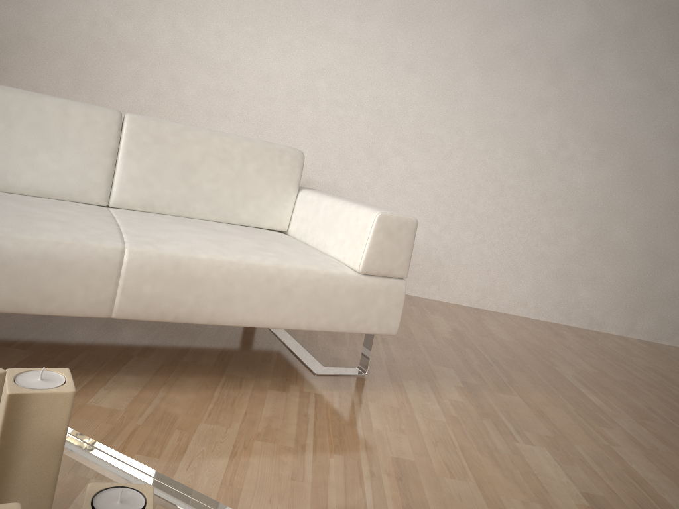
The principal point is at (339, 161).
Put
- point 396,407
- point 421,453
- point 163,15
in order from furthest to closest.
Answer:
point 163,15 → point 396,407 → point 421,453

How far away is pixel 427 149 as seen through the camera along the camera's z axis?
3661 mm

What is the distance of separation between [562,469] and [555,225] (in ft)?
7.46

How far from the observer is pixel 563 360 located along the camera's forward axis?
2.76m

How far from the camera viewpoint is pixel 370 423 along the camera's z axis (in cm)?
163

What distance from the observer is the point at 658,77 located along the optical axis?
370 centimetres

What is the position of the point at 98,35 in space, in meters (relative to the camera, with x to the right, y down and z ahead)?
(-1.50, -0.79, 3.62)

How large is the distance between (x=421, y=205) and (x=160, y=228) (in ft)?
7.15

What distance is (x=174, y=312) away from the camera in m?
1.56

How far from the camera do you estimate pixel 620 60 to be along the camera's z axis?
370cm

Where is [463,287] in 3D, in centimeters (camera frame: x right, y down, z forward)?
(78, 79, 366)

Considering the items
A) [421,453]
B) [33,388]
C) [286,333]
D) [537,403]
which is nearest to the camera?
[33,388]

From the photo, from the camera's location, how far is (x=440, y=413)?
1802 millimetres

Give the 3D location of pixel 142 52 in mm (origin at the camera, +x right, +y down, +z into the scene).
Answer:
(-1230, -680, 3622)

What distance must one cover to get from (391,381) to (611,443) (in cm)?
71

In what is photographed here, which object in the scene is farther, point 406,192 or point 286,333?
point 406,192

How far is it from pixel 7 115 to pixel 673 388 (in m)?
2.97

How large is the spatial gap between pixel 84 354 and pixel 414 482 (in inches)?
39.7

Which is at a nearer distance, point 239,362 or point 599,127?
point 239,362

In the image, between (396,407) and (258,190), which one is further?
(258,190)

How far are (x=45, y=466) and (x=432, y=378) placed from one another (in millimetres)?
1696

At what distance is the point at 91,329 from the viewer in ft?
6.33

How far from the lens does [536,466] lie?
61.3 inches
